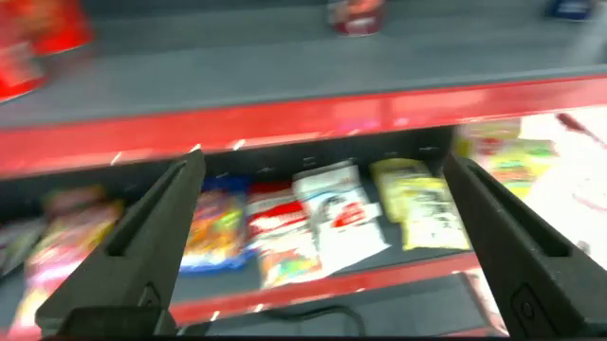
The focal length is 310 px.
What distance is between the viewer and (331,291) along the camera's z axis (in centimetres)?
65.5

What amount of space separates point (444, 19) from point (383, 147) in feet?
1.18

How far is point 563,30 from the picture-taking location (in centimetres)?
46.1

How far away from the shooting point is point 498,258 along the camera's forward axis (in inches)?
3.69

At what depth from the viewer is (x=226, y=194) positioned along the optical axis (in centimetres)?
73.5

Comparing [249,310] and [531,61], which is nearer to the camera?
[531,61]

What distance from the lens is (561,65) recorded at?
14.58 inches

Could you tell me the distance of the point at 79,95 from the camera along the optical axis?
33.6 centimetres

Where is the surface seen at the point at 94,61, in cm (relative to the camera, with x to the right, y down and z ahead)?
(-27.1, -15.0, 40.2)

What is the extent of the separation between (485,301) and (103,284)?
1.15 meters

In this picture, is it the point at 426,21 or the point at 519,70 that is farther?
the point at 426,21

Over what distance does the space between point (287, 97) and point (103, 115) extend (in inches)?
7.16

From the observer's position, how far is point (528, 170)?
0.64 metres

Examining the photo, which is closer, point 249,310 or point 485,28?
point 485,28

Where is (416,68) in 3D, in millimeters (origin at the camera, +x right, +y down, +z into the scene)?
(138, -129, 370)

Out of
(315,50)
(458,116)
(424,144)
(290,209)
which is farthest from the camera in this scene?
(424,144)

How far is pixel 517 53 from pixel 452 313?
849mm

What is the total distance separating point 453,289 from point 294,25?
0.96m

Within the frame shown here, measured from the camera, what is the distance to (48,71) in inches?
15.11

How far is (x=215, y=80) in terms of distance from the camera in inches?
14.00

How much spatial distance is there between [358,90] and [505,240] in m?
0.27

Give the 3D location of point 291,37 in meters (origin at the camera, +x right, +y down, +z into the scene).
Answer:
(-0.015, -0.201, 0.449)

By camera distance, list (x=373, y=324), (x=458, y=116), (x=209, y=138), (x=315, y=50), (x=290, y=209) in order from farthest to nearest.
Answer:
(x=373, y=324) > (x=290, y=209) > (x=315, y=50) > (x=458, y=116) > (x=209, y=138)
